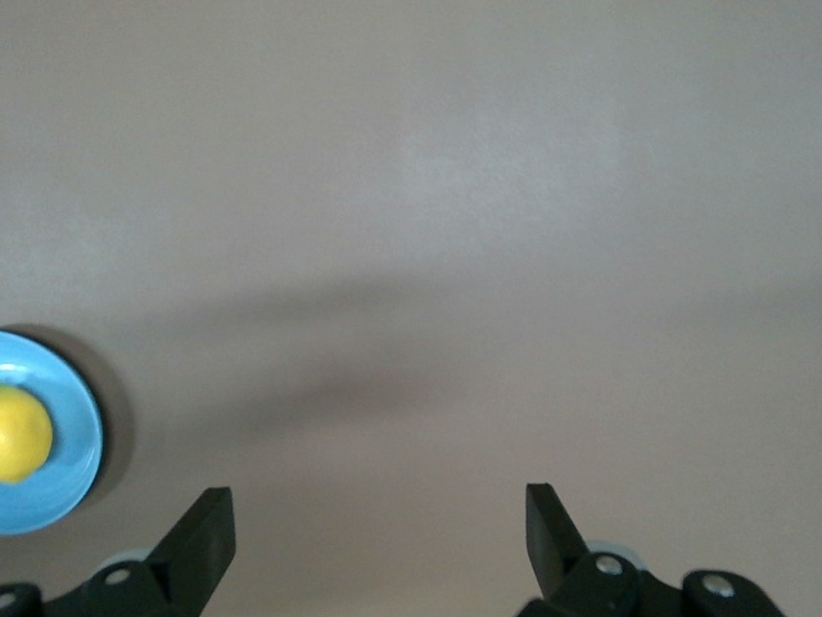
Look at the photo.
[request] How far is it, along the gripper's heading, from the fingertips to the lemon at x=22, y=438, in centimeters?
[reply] 27 centimeters
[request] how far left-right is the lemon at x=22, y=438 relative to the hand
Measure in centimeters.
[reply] left by 33 centimeters
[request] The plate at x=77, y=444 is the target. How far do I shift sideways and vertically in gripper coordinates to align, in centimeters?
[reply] left by 31 centimeters, down by 11 centimeters
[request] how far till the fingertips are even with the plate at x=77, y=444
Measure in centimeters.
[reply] 31 centimeters
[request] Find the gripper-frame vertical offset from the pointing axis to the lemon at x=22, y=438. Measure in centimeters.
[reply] down by 8 centimeters
